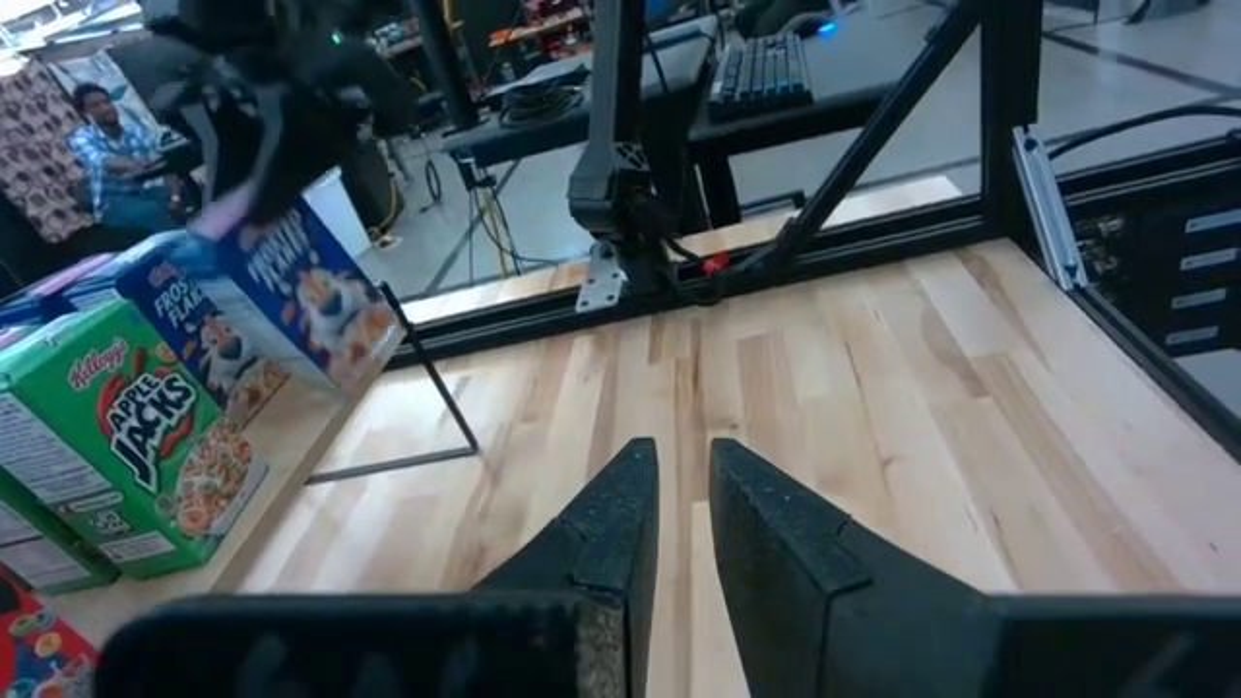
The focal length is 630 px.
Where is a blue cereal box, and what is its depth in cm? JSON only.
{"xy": [144, 280], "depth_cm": 37.7}
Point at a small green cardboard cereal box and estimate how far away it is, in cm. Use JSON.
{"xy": [123, 448], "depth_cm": 28.6}
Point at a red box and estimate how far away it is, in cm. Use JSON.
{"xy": [49, 660], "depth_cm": 24.4}
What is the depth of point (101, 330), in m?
0.290
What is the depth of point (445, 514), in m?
0.517
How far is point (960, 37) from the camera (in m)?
0.517
